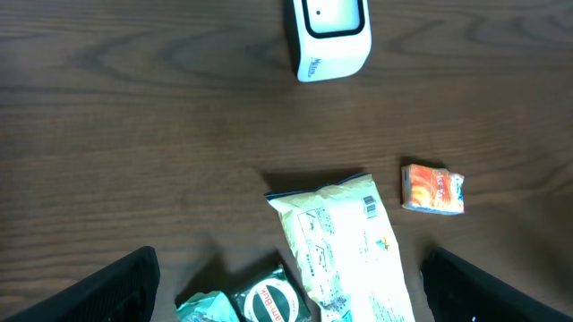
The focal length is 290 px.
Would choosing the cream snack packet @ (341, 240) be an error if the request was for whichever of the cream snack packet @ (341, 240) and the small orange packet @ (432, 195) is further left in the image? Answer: no
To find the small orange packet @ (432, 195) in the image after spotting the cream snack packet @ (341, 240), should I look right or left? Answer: right
